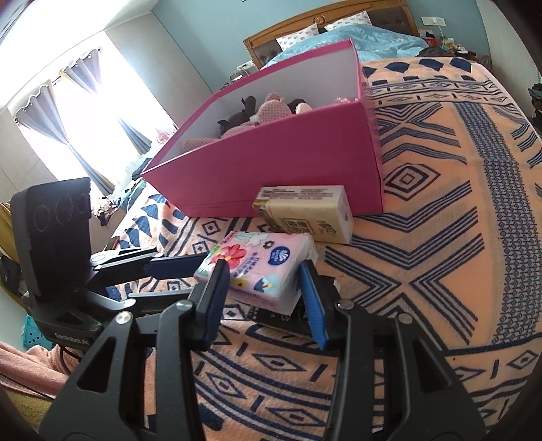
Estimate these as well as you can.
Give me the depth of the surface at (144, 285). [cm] Approximately 27.7 centimeters.
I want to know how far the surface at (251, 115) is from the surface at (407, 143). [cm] Roughly 25.4 centimeters.
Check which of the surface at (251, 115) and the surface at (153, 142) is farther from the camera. The surface at (153, 142) sits farther back.
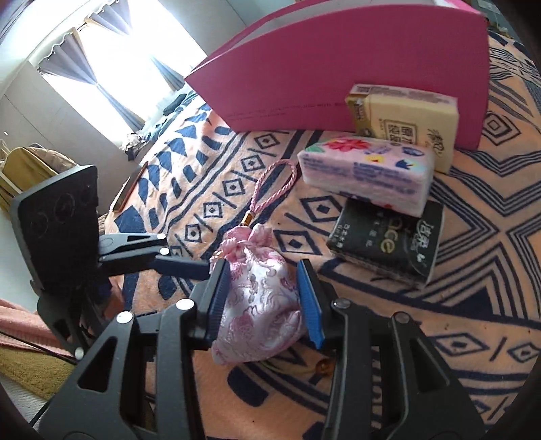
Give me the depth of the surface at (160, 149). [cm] Approximately 45.0 centimeters.
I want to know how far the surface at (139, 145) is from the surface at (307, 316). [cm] Roughly 228.9 centimeters.
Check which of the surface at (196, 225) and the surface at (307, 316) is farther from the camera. The surface at (196, 225) sits farther back.
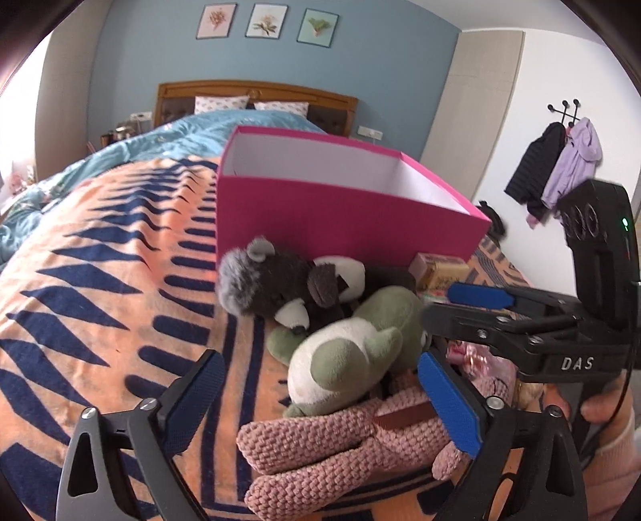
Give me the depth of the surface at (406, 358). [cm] Approximately 15.3 centimeters.
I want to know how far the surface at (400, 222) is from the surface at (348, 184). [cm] Roughly 23.8 centimeters.
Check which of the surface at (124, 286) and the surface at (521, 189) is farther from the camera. The surface at (521, 189) sits farther back.
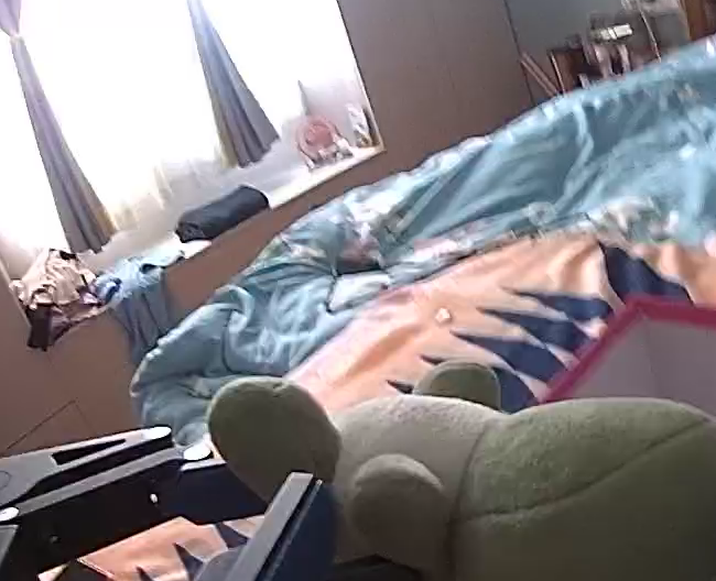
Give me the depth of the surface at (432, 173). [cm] Approximately 133.0 centimeters.
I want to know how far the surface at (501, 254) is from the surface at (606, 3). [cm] Roughly 205.9 centimeters.
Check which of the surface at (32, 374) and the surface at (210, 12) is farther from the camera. The surface at (210, 12) sits farther back.
